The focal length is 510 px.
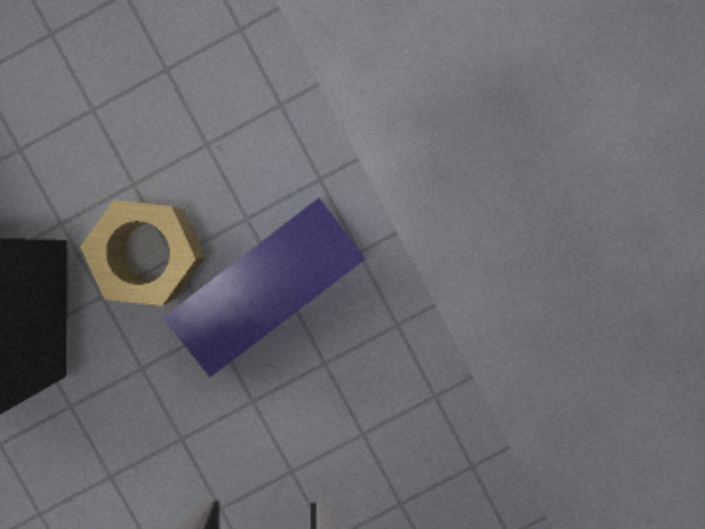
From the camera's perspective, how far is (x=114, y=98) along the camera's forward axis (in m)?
0.203

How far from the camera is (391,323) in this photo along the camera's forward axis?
0.219 metres

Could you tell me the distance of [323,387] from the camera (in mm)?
217

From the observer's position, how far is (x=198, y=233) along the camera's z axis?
209 mm

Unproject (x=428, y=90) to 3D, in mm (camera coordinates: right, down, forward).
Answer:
(31, -73, 216)

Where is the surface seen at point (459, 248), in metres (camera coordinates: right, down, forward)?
(0.045, -0.007, 0.220)

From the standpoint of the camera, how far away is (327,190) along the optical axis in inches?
8.40

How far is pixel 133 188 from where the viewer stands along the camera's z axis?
206 millimetres

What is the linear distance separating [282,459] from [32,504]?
110 mm

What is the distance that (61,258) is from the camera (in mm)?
199

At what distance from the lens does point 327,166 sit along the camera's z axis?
0.213 m

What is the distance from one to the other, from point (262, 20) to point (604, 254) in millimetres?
175

